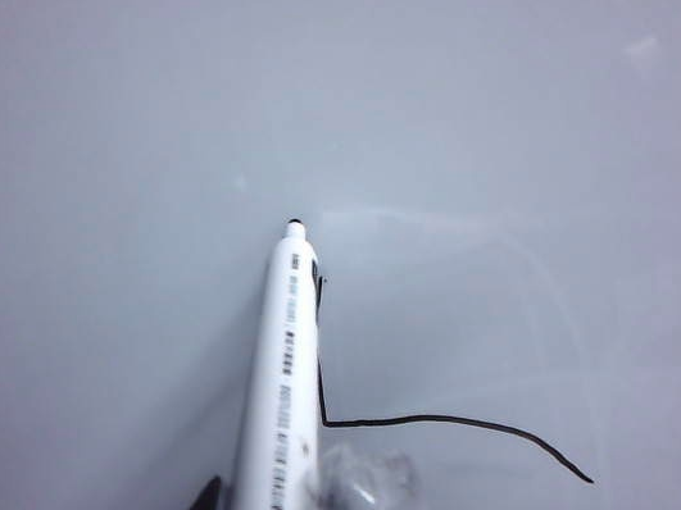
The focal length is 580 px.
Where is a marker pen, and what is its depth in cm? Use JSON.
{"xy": [280, 381], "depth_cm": 11.1}
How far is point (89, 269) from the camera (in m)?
0.214
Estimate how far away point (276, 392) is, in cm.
10.8
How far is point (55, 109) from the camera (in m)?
0.210
